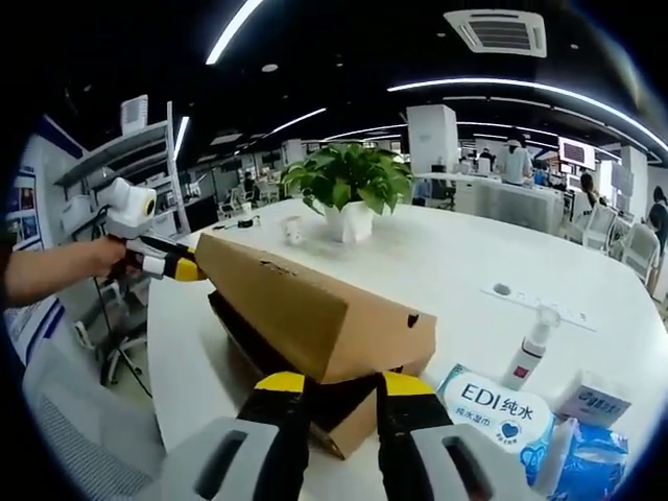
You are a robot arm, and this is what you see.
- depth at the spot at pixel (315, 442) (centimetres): 17.8
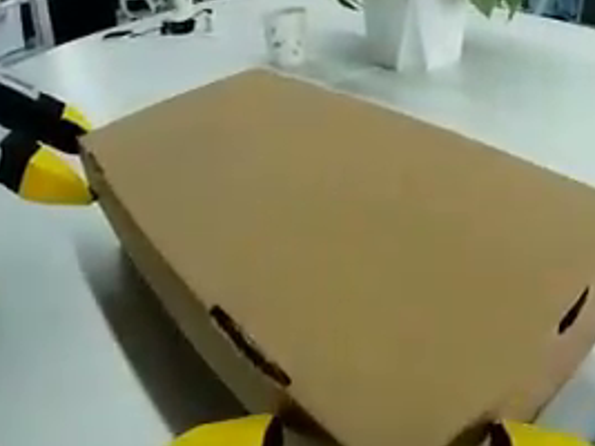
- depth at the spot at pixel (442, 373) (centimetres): 10.8
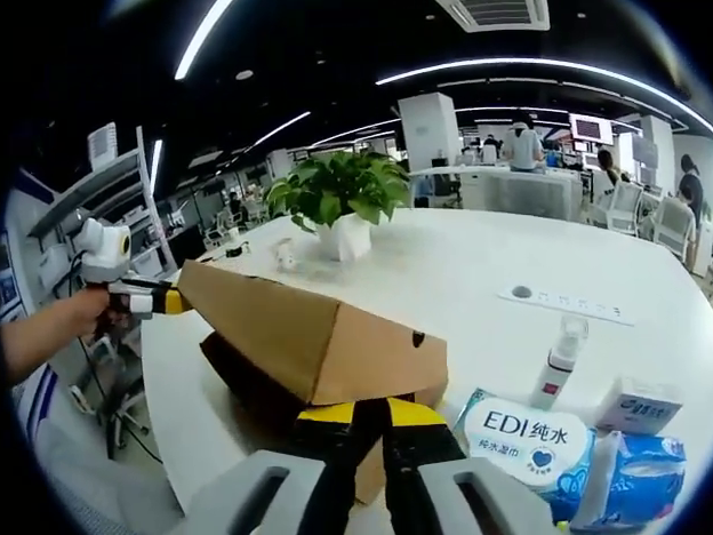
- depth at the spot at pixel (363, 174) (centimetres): 56.0
